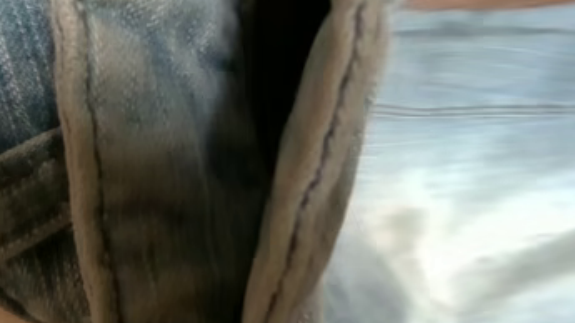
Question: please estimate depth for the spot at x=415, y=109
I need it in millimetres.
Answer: Around 360 mm.

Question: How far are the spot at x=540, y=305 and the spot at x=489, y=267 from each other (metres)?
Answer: The distance is about 0.042 m.

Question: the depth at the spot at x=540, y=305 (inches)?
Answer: It's about 14.4 in away.

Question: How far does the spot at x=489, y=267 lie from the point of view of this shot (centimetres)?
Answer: Around 36.1 cm.

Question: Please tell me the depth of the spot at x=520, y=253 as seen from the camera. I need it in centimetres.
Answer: It's about 36.3 cm away.

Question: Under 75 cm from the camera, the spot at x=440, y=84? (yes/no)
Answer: Yes

